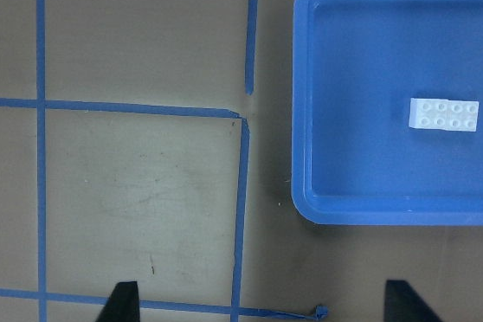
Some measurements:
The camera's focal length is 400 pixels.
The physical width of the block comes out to 3 centimeters.
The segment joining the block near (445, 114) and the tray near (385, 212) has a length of 12 centimeters.
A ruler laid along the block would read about 7 centimeters.
